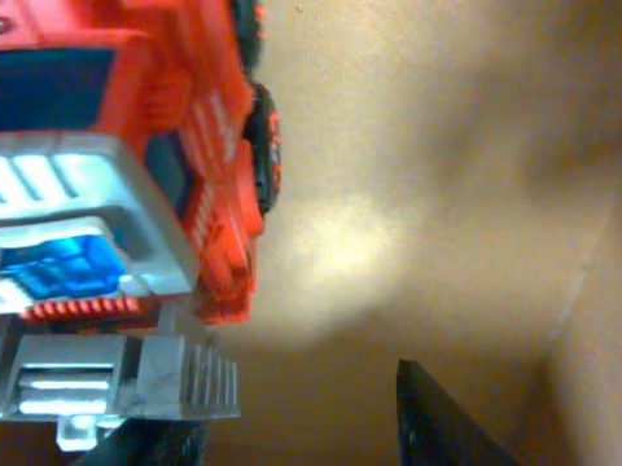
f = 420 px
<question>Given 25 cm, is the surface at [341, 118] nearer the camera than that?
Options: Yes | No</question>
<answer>Yes</answer>
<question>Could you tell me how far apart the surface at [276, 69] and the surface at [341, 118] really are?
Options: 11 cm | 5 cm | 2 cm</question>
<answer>2 cm</answer>
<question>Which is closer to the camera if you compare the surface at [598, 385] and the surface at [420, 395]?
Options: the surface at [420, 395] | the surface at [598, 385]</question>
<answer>the surface at [420, 395]</answer>
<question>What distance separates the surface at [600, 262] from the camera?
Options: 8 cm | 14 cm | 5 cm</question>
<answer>14 cm</answer>
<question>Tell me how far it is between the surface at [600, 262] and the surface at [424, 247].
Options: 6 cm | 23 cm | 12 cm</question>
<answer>6 cm</answer>
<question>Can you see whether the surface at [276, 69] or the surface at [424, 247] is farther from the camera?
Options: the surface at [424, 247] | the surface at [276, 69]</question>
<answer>the surface at [424, 247]</answer>
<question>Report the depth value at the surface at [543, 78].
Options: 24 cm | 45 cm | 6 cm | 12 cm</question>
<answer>12 cm</answer>
